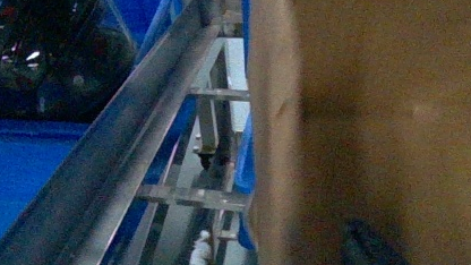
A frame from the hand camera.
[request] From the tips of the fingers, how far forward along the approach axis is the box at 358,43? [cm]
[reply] Something like 21.0 cm.
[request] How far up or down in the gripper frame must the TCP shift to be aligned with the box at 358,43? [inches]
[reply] The gripper should go 1.2 in down.
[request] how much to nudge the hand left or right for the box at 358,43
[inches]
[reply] Probably 2.6 in right.
